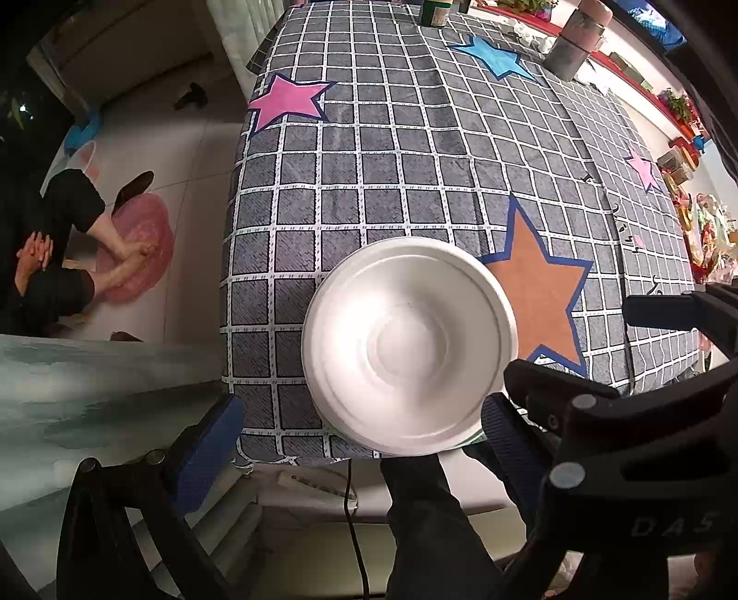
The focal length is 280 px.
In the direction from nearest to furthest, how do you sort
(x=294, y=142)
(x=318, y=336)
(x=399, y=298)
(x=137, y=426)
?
1. (x=318, y=336)
2. (x=399, y=298)
3. (x=294, y=142)
4. (x=137, y=426)

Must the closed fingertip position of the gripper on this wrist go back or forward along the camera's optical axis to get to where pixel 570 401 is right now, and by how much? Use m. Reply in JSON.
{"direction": "back", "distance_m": 0.073}

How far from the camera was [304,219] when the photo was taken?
0.760ft

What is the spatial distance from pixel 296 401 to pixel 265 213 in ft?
0.529

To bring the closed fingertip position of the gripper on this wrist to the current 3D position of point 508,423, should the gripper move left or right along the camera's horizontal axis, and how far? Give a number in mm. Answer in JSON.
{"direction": "right", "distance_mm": 49}

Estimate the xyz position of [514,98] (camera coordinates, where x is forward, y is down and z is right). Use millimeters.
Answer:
(274, -307, 215)

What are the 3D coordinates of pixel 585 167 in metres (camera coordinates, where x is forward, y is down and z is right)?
(0.259, -0.200, 0.305)

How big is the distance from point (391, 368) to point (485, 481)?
2.469ft

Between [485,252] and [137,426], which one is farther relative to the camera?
[137,426]

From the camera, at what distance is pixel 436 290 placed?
19.0cm

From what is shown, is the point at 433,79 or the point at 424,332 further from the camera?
the point at 433,79

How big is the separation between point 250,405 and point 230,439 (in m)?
0.129

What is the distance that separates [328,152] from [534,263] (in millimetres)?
229

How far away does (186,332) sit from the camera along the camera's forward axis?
749 mm

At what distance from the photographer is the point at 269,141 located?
0.782ft

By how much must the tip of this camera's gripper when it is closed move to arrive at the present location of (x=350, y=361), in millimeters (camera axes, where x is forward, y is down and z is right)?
(58, -2, -9)

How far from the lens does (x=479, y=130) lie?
0.258 m

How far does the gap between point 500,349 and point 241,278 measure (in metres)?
0.204

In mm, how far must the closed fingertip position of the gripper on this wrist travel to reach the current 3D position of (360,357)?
66

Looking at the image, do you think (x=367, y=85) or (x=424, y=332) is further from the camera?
(x=367, y=85)

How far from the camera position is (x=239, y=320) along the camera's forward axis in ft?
0.708

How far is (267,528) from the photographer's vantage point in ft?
2.070

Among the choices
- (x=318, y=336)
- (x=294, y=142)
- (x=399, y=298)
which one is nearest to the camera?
(x=318, y=336)

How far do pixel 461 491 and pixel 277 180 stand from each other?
2.832 ft

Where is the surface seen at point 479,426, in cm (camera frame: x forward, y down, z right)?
(15.3, 6.9, 7.0)

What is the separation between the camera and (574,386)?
0.064m

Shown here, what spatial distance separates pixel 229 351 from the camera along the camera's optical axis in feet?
0.700
